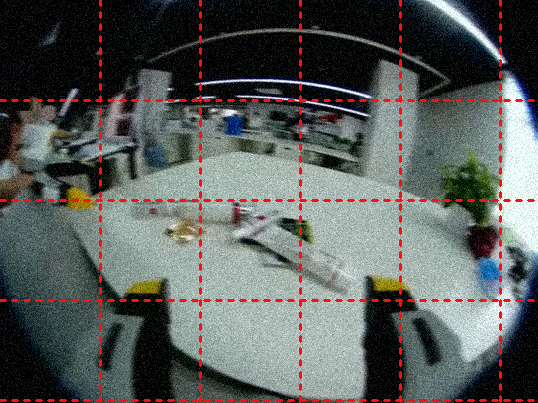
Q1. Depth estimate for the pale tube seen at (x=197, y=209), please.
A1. 34.7 cm

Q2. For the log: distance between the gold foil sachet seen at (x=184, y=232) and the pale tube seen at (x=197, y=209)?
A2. 5.7 cm

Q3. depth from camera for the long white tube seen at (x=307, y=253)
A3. 26.0 cm

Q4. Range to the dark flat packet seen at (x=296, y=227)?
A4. 37.7 cm

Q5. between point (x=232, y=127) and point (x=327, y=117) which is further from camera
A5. point (x=327, y=117)

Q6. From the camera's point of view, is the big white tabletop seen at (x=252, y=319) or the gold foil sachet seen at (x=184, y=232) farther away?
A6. the gold foil sachet

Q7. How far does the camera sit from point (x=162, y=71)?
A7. 304.7 cm

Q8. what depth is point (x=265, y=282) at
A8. 23.5 cm

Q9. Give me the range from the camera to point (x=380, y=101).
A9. 183.9 cm

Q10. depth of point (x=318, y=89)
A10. 457.8 cm

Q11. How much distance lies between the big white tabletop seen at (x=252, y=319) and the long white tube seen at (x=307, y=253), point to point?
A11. 13.0 cm

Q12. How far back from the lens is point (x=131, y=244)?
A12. 24.9 cm

